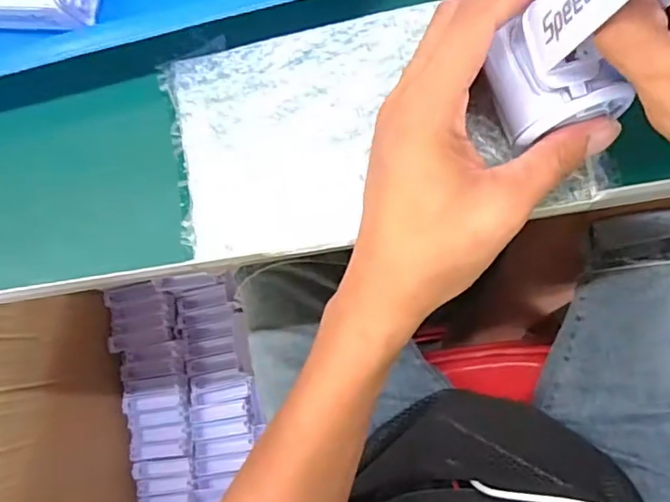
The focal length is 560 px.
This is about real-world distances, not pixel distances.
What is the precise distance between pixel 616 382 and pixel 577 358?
0.038m

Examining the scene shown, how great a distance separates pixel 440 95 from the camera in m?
0.222

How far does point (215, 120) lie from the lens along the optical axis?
323 millimetres

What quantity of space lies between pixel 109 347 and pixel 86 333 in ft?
0.176

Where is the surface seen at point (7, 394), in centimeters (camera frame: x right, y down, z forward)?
(-43.7, 19.5, 78.9)

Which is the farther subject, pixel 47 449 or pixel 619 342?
pixel 47 449

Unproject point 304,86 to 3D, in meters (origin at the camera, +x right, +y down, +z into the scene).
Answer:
(-0.016, -0.091, 0.318)

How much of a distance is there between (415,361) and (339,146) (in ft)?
0.966

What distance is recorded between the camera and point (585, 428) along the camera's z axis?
43.7 cm

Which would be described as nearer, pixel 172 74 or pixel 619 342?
pixel 172 74

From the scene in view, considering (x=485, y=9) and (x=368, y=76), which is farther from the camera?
(x=368, y=76)

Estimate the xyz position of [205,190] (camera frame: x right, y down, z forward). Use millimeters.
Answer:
(-71, -33, 321)

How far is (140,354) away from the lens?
1040 millimetres

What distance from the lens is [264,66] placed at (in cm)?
32.4

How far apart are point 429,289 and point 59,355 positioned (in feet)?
2.671

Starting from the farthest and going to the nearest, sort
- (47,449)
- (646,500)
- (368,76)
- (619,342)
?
1. (47,449)
2. (619,342)
3. (646,500)
4. (368,76)

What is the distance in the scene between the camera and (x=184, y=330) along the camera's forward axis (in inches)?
40.08

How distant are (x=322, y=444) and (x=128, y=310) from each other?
2.761ft

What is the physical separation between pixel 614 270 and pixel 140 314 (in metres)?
0.839

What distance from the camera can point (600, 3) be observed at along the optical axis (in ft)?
0.582

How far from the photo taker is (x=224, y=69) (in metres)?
0.329

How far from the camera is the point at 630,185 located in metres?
0.274

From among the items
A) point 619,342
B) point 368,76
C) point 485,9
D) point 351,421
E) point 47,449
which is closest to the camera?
point 485,9
